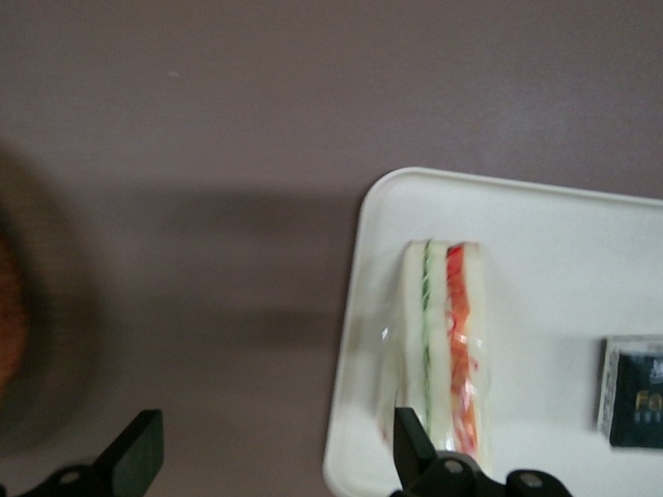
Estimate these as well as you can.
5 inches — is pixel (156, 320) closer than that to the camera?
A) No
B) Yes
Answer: A)
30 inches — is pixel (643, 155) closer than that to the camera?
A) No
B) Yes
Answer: B)
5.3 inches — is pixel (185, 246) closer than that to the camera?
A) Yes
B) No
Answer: B)
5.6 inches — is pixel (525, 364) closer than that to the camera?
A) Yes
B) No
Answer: B)
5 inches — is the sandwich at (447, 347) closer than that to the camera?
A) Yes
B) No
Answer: B)
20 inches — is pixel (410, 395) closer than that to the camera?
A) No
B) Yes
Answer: B)
